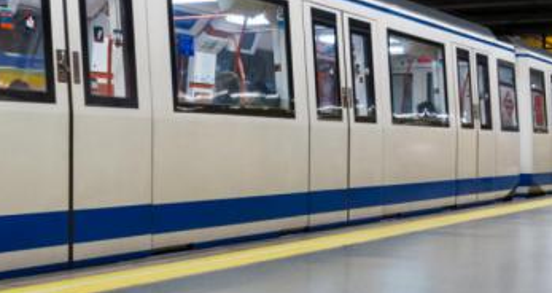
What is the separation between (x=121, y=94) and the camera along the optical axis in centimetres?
626

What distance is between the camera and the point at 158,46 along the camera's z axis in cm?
665

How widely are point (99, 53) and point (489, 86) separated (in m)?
8.84

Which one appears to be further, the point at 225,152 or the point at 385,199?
the point at 385,199

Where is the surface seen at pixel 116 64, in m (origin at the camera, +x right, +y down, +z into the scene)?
(-1.01, -0.52, 6.23)

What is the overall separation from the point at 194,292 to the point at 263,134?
293 centimetres

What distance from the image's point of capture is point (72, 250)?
5846mm

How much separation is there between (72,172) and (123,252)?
2.58 ft

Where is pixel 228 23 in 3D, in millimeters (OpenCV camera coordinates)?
(-368, -949, 7581)

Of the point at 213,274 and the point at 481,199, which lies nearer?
the point at 213,274

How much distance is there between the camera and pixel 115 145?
615 cm

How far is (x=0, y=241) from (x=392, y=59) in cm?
614

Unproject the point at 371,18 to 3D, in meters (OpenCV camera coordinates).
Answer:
(0.96, -1.30, 10.12)

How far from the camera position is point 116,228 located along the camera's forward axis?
20.4 feet

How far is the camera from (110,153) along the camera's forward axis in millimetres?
6103

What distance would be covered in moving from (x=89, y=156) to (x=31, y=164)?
1.79ft

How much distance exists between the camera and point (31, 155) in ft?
17.8

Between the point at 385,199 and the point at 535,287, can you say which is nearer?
the point at 535,287

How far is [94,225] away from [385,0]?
18.3 ft

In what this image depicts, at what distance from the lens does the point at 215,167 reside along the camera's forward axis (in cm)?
725

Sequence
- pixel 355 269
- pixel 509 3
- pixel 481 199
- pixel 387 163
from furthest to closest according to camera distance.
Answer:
pixel 509 3
pixel 481 199
pixel 387 163
pixel 355 269

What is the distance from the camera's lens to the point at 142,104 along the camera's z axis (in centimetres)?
644

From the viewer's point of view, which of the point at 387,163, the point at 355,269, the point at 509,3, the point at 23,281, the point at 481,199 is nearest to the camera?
the point at 23,281
